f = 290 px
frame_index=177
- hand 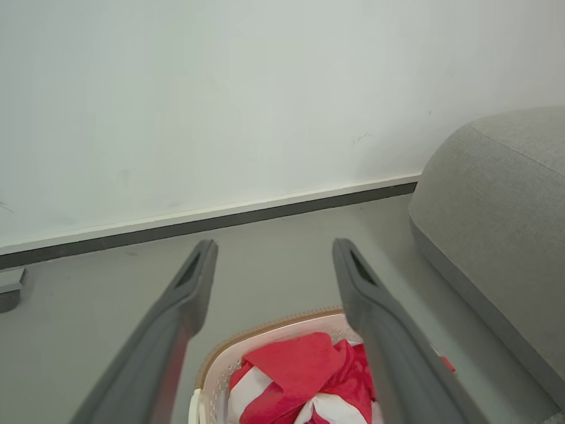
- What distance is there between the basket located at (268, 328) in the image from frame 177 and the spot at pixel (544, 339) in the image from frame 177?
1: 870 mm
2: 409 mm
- 2
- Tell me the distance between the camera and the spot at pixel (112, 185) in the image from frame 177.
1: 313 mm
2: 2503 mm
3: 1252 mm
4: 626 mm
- 4
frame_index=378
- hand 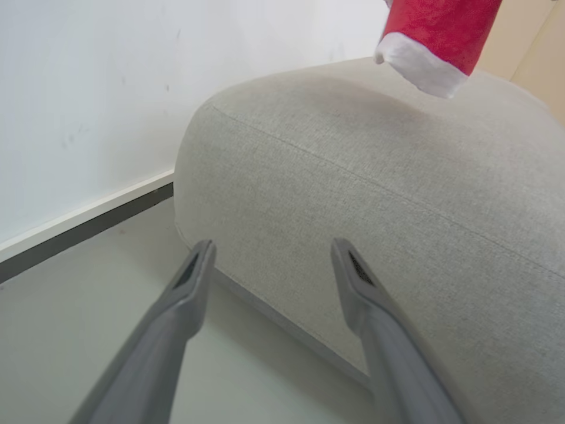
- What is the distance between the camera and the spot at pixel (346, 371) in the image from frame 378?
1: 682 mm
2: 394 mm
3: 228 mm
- 2
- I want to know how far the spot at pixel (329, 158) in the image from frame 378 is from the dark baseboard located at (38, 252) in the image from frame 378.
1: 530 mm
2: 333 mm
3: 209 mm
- 1
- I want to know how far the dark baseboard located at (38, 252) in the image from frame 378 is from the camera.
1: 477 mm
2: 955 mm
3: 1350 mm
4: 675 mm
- 1
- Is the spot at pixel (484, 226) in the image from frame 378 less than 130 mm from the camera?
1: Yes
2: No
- 2
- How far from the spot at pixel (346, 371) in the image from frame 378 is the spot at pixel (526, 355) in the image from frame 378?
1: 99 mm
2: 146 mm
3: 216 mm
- 3
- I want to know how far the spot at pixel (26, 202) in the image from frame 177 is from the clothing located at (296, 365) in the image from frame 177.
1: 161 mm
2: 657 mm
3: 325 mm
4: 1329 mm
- 2
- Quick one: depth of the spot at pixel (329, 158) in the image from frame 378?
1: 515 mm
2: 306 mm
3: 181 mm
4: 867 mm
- 2
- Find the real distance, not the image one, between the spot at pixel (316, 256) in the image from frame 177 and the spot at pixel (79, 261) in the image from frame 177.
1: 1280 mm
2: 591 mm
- 2
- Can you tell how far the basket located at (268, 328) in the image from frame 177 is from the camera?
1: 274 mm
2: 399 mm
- 2
